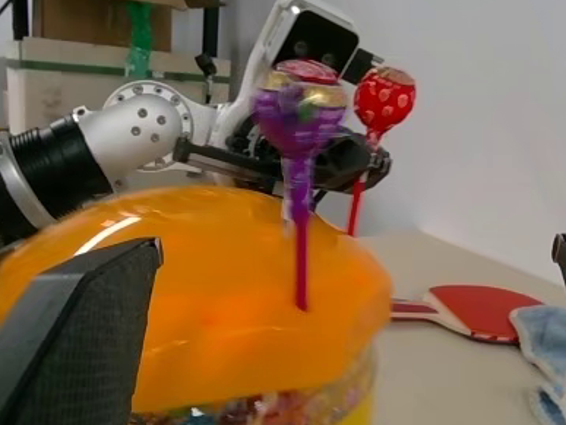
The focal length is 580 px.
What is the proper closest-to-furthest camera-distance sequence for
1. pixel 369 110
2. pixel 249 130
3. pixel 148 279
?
pixel 148 279 → pixel 369 110 → pixel 249 130

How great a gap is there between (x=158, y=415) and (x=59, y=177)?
22.6cm

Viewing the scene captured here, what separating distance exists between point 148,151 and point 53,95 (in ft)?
3.02

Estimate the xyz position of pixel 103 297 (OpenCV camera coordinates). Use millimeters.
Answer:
(-24, 11, 80)

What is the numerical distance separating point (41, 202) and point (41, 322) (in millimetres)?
309

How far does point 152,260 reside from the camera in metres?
0.10

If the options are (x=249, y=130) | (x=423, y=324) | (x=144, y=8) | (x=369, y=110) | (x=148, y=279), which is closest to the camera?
(x=148, y=279)

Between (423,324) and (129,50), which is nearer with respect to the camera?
(423,324)

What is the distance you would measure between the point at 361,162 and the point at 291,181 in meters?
0.07

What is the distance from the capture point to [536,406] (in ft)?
1.51

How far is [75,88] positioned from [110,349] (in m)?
1.21

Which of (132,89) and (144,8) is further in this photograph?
(144,8)

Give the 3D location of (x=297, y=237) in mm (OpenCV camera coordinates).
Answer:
(5, 8, 192)

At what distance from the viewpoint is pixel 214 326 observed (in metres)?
0.17

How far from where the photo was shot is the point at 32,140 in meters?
0.36

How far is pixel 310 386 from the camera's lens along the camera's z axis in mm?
183

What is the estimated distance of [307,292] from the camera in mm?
184

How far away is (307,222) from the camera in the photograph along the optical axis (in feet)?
0.64

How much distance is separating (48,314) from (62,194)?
308mm

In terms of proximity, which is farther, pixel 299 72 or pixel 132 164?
pixel 132 164

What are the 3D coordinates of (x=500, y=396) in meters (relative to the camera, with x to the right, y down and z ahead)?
(0.189, 0.160, 0.481)

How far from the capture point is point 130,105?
1.187 feet

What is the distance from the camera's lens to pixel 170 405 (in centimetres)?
16.6
